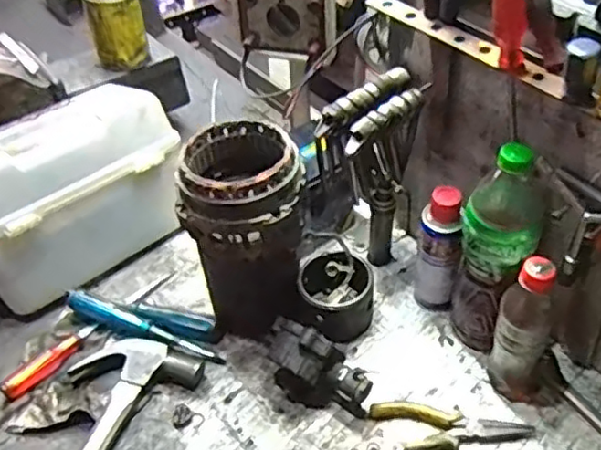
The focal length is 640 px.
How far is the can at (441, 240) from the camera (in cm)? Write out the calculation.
Endpoints: (444, 185), (434, 310)
True size ≈ 14.8 cm
Size in the image = √((444 - 434)² + (310 - 185)²) = 125 px
Depth = focal length · true size / size in the image = 640 · 14.8 / 125 = 75.8 cm
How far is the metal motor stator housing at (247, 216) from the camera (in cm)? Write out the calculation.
Endpoints: (239, 120), (239, 336)
True size ≈ 24.6 cm
Size in the image = 336 - 120 = 216 px
Depth = focal length · true size / size in the image = 640 · 24.6 / 216 = 72.9 cm
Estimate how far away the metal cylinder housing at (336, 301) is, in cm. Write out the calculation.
Endpoints: (337, 250), (337, 343)
True size ≈ 11.1 cm
Size in the image = 343 - 250 = 93 px
Depth = focal length · true size / size in the image = 640 · 11.1 / 93 = 76.4 cm
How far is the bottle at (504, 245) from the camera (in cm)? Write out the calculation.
Endpoints: (535, 152), (452, 328)
True size ≈ 20.6 cm
Size in the image = √((535 - 452)² + (328 - 152)²) = 195 px
Depth = focal length · true size / size in the image = 640 · 20.6 / 195 = 67.6 cm
